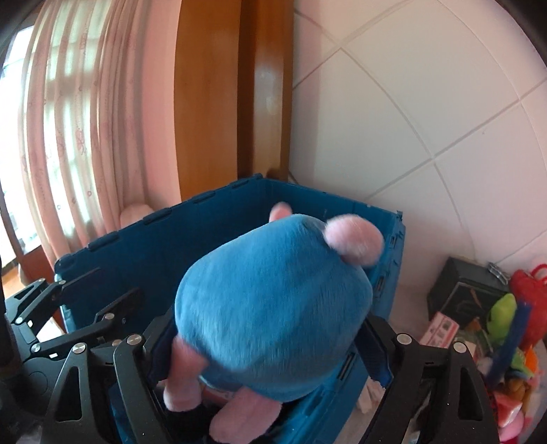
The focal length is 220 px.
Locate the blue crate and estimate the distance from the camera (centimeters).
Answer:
(151, 241), 36.3 centimeters

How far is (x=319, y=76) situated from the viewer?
53.4 cm

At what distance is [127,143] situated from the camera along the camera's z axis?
988 mm

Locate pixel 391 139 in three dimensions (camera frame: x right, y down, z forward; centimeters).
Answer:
(32.9, -23.5, 51.1)

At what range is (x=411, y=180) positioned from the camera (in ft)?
1.710

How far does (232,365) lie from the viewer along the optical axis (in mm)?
68

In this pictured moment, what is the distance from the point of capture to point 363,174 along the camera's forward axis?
59.3 cm

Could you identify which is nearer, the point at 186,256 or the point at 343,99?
the point at 186,256

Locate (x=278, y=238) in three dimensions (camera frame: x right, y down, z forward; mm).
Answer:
(2, 7, 85)

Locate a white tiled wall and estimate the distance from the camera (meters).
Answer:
(414, 119), 0.452 meters

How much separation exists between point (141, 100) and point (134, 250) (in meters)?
1.144

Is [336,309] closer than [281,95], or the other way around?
[336,309]

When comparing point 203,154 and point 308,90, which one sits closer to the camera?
point 308,90

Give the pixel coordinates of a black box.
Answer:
[459, 290]

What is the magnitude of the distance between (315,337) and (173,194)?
119.3cm

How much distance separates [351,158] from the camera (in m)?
0.594

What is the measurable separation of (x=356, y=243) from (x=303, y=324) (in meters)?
0.035

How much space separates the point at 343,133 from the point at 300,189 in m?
0.222

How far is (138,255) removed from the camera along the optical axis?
342 mm

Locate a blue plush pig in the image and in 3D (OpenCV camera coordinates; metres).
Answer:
[274,311], at (0.000, 0.031, 0.071)

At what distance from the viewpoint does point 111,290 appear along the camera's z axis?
0.971ft
